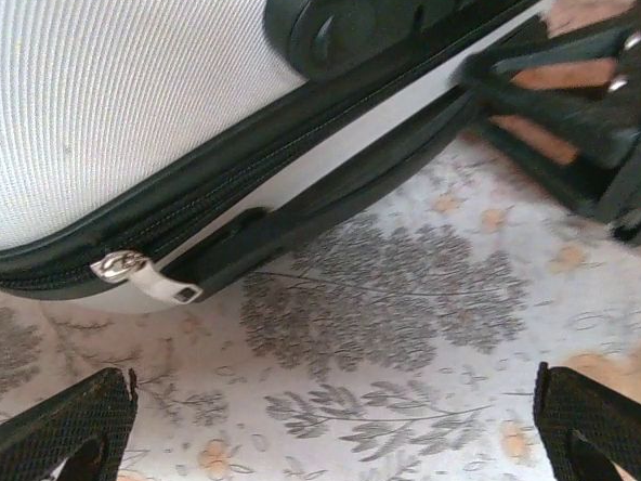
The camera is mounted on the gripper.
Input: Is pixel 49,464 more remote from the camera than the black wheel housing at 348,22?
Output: no
